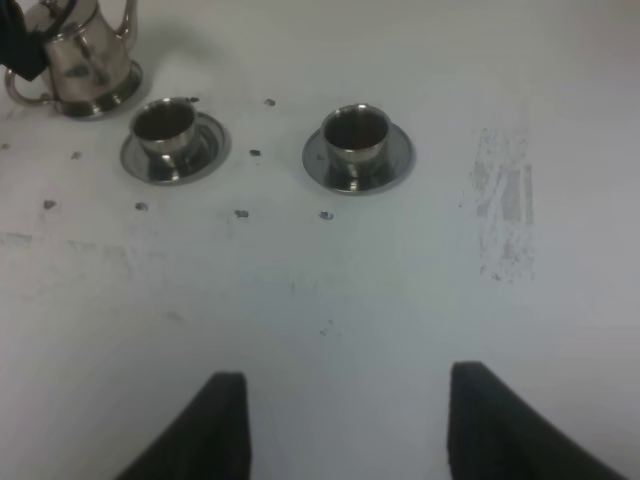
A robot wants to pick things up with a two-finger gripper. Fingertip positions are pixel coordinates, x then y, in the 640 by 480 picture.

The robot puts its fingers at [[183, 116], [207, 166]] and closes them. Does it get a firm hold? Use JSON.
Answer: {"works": true}

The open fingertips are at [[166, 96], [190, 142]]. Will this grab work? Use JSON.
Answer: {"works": false, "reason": "finger_hits_object"}

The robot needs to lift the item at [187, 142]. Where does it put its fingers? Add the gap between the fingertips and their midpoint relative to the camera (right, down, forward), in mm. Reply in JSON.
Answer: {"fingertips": [[120, 159], [219, 134]], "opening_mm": 90, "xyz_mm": [-132, -87, 545]}

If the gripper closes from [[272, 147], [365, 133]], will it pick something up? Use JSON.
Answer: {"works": false, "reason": "finger_hits_object"}

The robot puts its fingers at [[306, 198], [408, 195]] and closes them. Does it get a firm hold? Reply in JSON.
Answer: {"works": false, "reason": "misses"}

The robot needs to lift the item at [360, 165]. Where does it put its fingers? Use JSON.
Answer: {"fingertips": [[310, 157], [406, 152]]}

